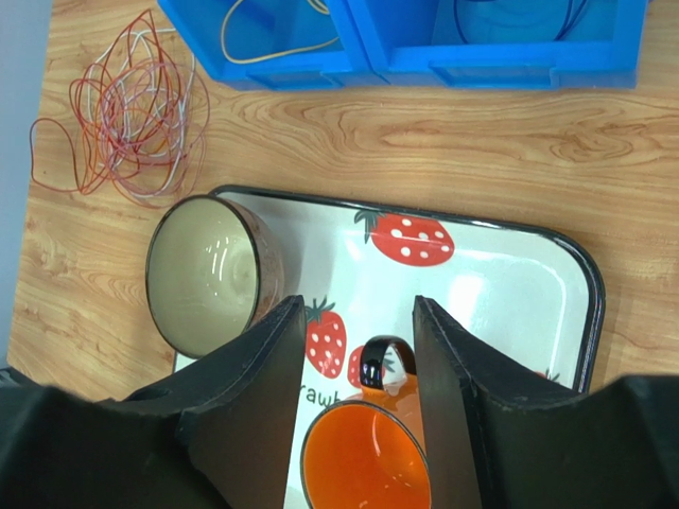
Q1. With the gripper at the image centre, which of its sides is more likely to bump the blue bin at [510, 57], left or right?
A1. Right.

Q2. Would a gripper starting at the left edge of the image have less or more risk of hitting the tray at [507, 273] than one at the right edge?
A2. Less.

